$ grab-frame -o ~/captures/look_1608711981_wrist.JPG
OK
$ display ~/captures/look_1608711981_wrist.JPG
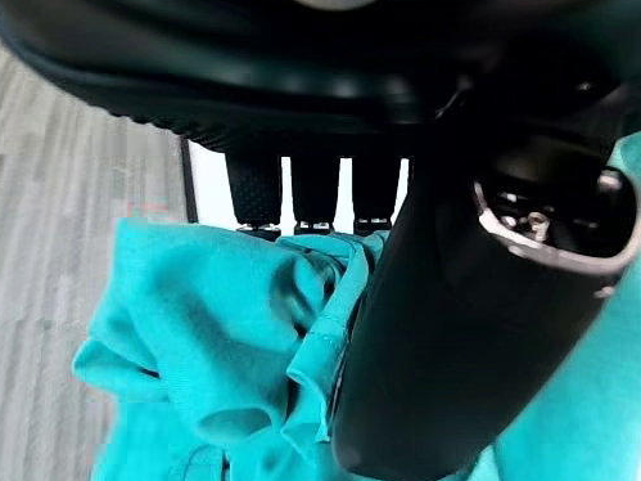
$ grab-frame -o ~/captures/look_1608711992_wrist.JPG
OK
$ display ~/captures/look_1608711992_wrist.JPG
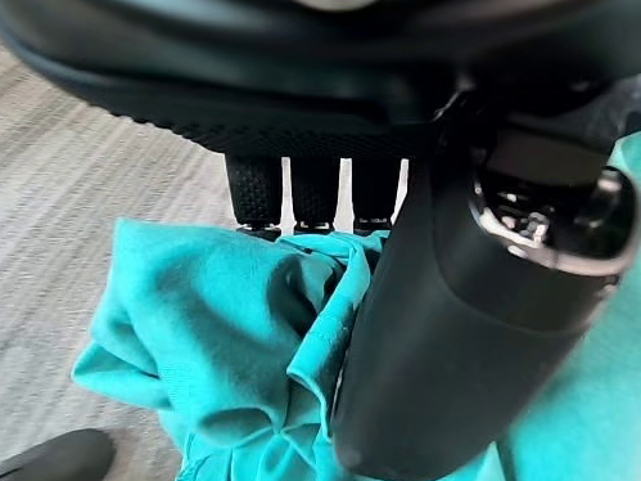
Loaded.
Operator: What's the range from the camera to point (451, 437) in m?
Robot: 0.074m.
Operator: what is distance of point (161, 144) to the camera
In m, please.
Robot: 0.693m.
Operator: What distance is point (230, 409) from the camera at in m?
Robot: 0.098m.
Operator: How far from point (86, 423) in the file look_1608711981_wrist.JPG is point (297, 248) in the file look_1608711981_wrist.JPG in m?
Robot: 0.601m.
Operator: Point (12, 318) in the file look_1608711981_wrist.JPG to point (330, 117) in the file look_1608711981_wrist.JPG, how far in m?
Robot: 0.714m.
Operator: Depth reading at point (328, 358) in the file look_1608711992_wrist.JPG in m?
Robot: 0.092m.
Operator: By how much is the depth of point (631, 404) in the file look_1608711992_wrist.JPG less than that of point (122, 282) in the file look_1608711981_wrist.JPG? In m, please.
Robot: 0.033m.
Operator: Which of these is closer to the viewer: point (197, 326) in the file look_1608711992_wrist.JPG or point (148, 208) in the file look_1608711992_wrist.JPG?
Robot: Point (197, 326) in the file look_1608711992_wrist.JPG.
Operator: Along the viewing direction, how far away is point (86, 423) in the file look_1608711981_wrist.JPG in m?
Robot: 0.572m.
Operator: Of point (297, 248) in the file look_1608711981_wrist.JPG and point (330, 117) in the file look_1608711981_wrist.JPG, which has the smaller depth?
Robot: Point (330, 117) in the file look_1608711981_wrist.JPG.
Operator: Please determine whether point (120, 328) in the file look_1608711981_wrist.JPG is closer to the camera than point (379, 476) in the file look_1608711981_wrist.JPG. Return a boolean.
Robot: False
